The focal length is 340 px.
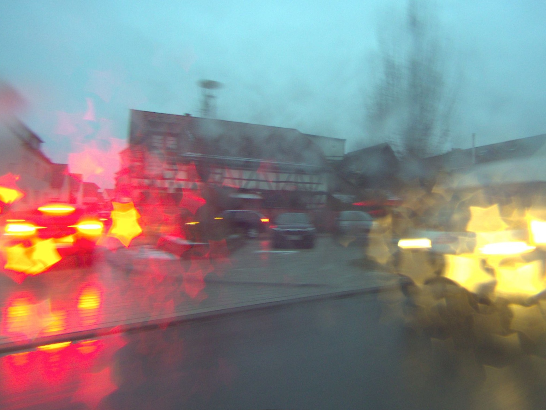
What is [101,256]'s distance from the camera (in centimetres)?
971

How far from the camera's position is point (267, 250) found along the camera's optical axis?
1095 centimetres

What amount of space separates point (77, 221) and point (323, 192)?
90.8 ft

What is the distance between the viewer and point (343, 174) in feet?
114

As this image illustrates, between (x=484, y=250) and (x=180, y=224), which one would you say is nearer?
(x=484, y=250)

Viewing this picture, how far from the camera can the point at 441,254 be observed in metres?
5.54

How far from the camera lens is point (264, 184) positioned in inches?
1256

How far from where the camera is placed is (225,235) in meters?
11.5

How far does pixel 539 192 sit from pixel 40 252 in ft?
32.8

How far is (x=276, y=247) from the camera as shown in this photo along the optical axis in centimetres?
1160

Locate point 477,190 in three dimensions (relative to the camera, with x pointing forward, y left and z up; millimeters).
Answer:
(6479, -3963, 267)

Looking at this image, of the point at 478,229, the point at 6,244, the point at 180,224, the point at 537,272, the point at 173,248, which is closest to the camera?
the point at 537,272

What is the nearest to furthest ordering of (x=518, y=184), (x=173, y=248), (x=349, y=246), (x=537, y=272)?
1. (x=537, y=272)
2. (x=518, y=184)
3. (x=173, y=248)
4. (x=349, y=246)

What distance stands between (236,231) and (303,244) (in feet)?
11.6

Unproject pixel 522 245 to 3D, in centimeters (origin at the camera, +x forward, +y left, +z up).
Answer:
(477, -355, -55)

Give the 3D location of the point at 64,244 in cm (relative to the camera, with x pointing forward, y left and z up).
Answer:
(798, 494, -90)

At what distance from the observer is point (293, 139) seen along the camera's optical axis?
36.0m

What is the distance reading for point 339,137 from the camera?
45.3 metres

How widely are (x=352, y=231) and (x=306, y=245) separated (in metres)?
2.62

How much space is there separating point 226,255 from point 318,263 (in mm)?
2818

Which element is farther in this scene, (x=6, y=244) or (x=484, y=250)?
(x=6, y=244)

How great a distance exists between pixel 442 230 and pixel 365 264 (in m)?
3.55

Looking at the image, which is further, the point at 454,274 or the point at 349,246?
the point at 349,246
